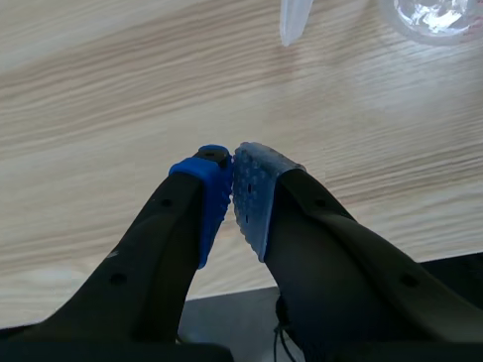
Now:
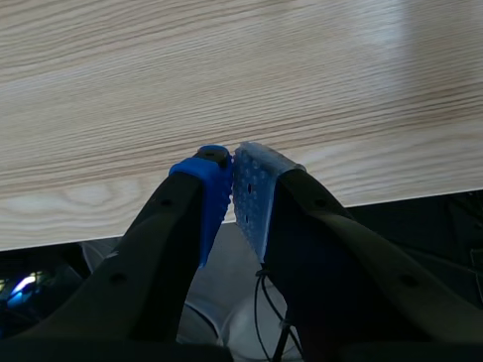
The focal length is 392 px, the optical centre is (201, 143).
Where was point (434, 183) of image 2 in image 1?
[449, 244]
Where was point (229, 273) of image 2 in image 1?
[245, 323]
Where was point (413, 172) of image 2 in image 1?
[426, 233]
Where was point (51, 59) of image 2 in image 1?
[67, 131]
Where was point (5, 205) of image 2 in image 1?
[25, 278]
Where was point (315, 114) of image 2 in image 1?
[326, 179]
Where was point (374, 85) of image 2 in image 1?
[380, 149]
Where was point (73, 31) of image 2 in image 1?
[89, 104]
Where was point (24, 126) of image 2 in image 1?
[43, 198]
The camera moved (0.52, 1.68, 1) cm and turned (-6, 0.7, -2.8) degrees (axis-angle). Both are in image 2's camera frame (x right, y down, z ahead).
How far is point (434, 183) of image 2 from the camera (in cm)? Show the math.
In image 1: (449, 244)
Lens distortion: small
With the camera's turn undone = (449, 244) rotated by (6, -0.7, 2.8) degrees = (433, 212)
Parallax in y = 212 - 183 = 29 px
Pixels from centre = 212 - 143 = 69 px
Depth = (focal length × move down - pixels from centre × move ahead) / parallax = (392 × 1.68 - 69 × 1) / 29 = (658.56 - 69) / 29 = 589.56 / 29 = 20.3 cm
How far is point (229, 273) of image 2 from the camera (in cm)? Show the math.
In image 1: (245, 323)
Lens distortion: small
With the camera's turn undone = (245, 323) rotated by (6, -0.7, 2.8) degrees = (231, 277)
Parallax in y = 277 - 273 = 4 px, too small to triangulate
Depth ≈ 92.0 cm
